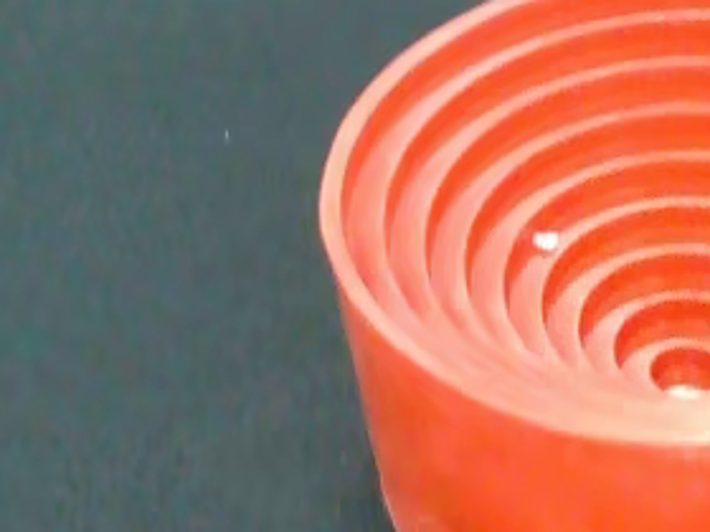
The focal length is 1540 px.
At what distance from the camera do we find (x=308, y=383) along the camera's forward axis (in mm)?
249

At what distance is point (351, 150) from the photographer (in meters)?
0.210

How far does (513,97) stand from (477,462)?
2.64 inches

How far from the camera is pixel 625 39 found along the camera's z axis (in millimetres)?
230

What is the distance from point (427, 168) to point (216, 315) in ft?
0.195

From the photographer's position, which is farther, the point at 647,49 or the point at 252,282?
the point at 252,282

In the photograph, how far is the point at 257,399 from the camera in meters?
0.248

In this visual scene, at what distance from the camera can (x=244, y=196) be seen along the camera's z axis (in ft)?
0.932

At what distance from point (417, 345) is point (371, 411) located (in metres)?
0.027

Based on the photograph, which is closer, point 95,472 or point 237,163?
point 95,472

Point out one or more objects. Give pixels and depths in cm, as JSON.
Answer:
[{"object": "red ribbed stand", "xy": [701, 340], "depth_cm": 22.8}]

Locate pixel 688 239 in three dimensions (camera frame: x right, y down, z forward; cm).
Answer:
(5.0, -0.4, 23.0)

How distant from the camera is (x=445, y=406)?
0.595ft

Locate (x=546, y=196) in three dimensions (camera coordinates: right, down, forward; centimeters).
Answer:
(2.8, -1.0, 22.7)

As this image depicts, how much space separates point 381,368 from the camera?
19.1 centimetres

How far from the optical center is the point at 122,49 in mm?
324

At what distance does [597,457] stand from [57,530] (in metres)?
0.097

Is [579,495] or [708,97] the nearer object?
[579,495]
